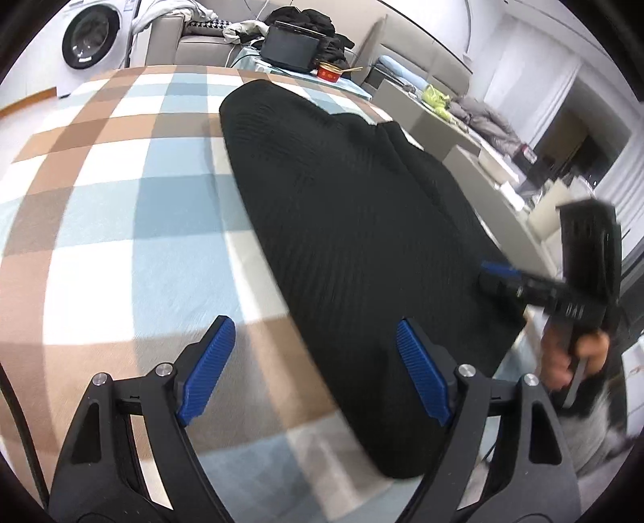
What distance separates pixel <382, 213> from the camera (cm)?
21.5

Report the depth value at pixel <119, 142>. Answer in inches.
6.5

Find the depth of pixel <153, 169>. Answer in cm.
16.3

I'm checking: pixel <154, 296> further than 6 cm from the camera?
yes

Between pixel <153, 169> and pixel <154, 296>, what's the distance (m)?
0.113

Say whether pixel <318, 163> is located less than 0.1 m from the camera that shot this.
no

